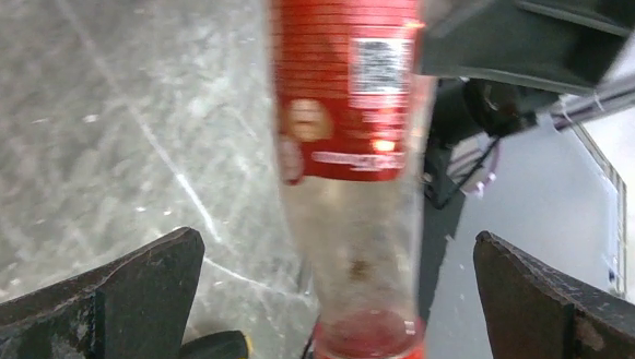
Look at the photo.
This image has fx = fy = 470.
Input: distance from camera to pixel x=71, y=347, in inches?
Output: 3.4 in
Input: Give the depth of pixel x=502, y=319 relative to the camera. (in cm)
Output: 11.6 cm
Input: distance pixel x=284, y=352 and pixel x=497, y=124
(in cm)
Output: 29.6 cm
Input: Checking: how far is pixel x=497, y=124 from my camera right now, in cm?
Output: 46.1 cm
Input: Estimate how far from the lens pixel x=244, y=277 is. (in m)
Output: 0.359 m
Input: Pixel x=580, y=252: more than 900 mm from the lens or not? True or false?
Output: False
